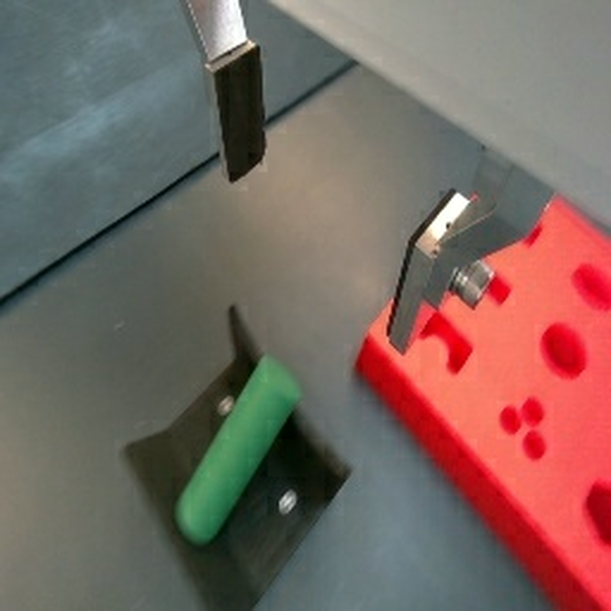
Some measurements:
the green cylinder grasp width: 3.0 centimeters
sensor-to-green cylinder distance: 23.4 centimeters
